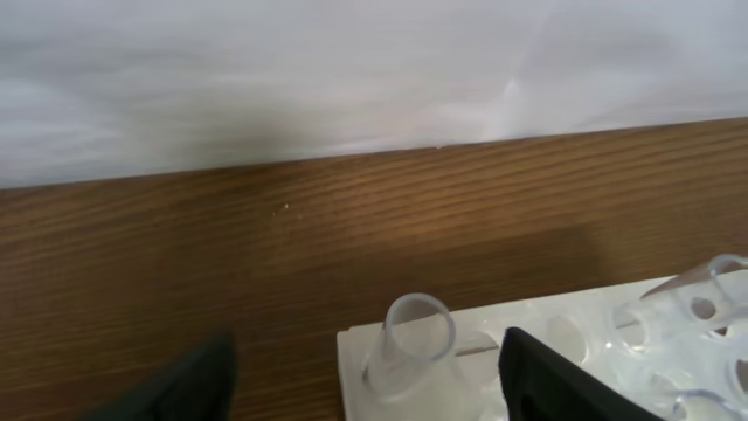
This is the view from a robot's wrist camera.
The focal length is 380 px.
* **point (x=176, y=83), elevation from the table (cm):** 7.2
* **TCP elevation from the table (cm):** 11.9
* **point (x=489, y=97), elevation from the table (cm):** 4.4
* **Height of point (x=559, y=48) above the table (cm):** 8.0
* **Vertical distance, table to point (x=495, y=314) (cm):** 9.0
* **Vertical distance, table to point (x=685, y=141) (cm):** 0.0
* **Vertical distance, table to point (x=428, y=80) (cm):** 6.3
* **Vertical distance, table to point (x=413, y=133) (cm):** 1.7
